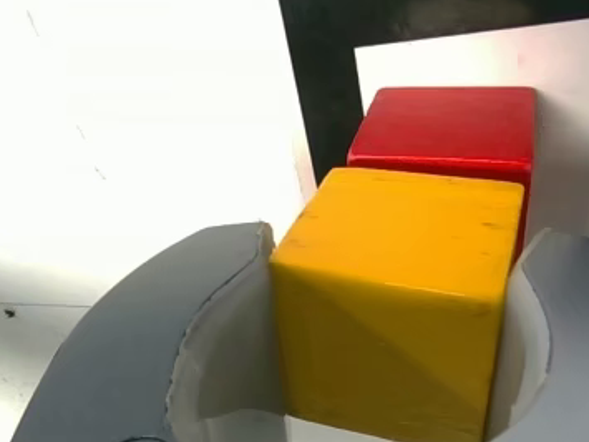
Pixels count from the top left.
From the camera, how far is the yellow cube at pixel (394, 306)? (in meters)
0.102 meters
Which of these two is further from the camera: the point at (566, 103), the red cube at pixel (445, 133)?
the point at (566, 103)
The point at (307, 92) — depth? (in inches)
7.4 inches
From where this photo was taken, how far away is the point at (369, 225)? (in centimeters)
11.5 centimeters
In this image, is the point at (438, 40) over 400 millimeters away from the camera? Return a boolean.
false
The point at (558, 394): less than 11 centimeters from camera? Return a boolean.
true
